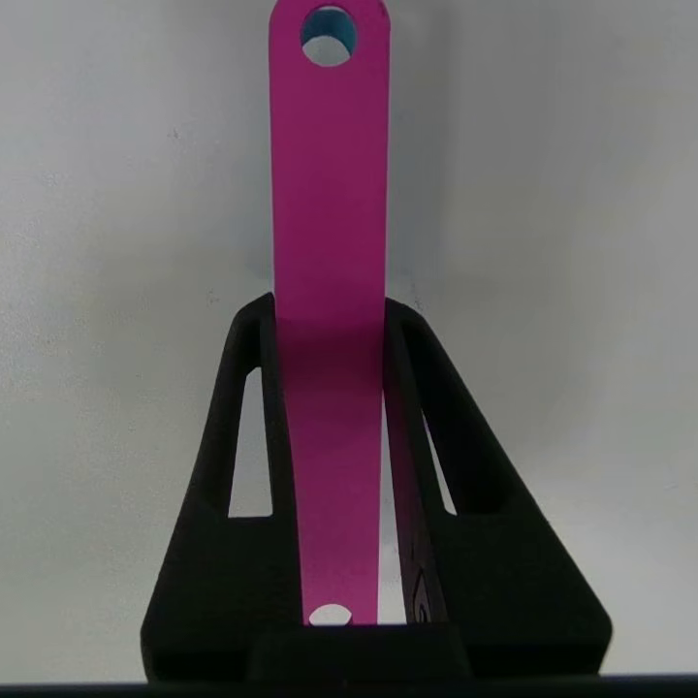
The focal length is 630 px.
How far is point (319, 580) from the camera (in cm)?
12.8
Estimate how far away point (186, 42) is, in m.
0.121
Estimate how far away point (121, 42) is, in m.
0.121
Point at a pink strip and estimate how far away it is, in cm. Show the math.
Position in the image: (329, 194)
Edge pixels: (275, 312), (384, 312)
Size in the image = 384 - 275 = 109 px
Physical size ≈ 1.9 cm
Depth = focal length * physical size / size in the image = 630 * 1.9 / 109 = 11.0 cm
